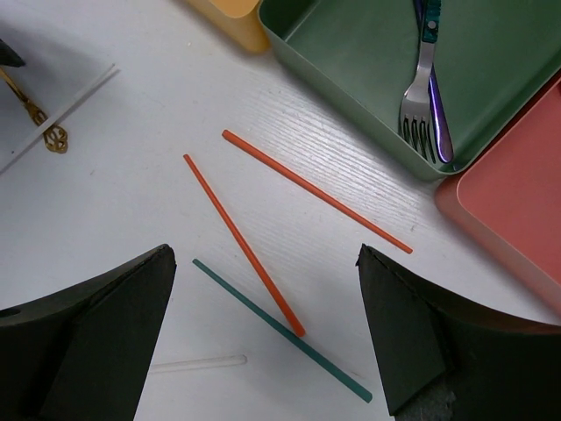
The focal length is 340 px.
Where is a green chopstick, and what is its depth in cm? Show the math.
Location: (334, 370)
Edge pixels: (193, 262), (371, 399)
Apparent span = √((371 − 193)² + (399 − 262)²) = 225 px
Physical span ≈ 18.9 cm
Depth = focal length × physical span ÷ apparent span = 340 × 18.9 ÷ 225 = 28.6 cm
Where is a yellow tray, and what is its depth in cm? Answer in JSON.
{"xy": [234, 17], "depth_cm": 24.5}
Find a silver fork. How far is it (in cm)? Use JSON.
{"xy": [415, 117], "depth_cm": 27.2}
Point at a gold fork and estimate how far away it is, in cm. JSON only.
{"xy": [55, 136], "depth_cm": 33.1}
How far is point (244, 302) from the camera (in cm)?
29.7
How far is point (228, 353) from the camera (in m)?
0.301
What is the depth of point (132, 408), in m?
0.109
